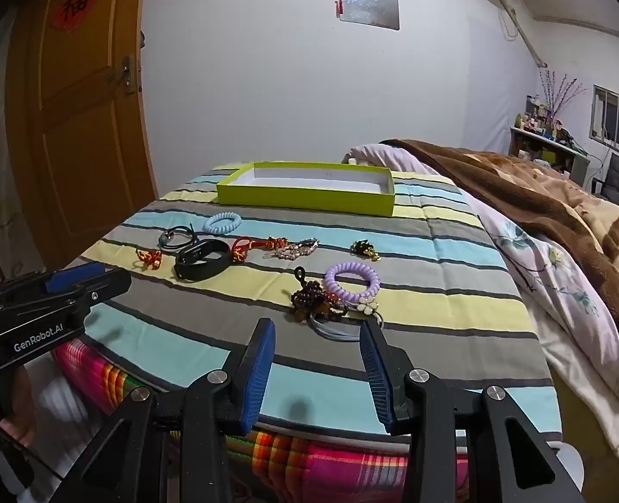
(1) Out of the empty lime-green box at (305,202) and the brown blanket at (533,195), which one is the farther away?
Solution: brown blanket
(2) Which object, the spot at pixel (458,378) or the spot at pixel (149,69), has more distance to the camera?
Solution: spot at pixel (149,69)
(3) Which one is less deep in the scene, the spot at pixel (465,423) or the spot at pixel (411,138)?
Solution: spot at pixel (465,423)
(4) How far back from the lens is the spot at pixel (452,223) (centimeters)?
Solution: 34.1
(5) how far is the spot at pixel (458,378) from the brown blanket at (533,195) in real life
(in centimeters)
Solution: 68.4
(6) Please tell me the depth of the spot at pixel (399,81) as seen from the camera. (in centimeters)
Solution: 131.5
